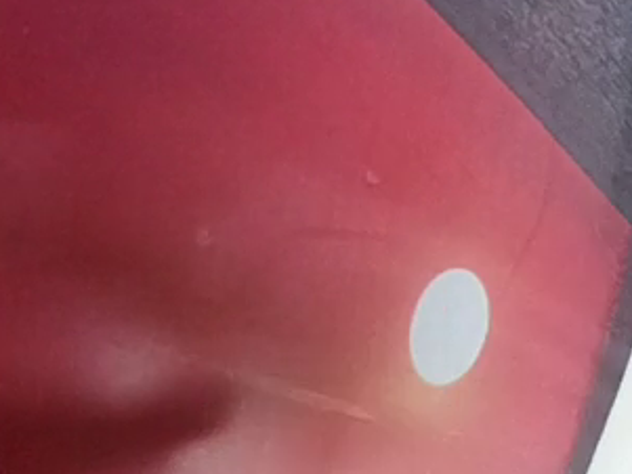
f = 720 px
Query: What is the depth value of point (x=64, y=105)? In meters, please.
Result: around 0.09 m
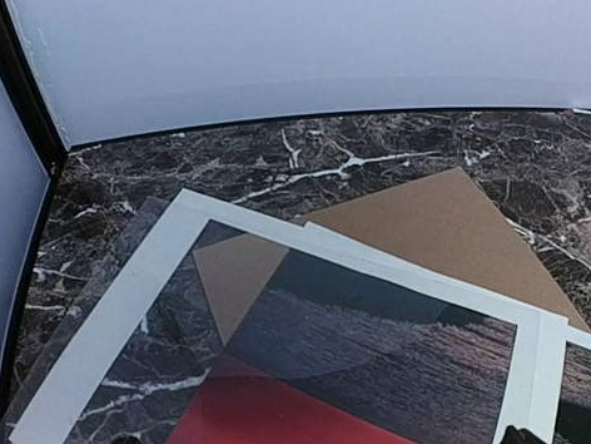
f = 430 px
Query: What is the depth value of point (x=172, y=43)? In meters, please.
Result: around 0.46 m
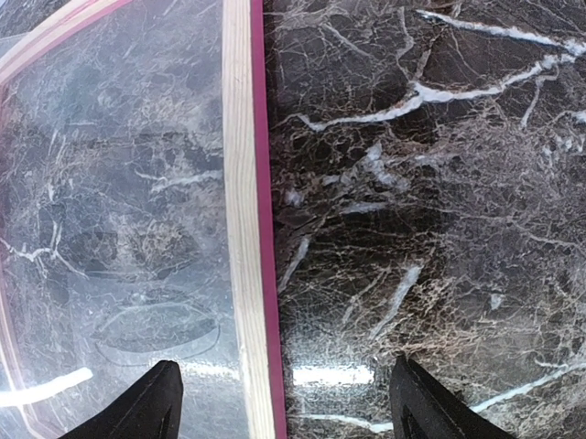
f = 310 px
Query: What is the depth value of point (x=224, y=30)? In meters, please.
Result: around 0.13 m
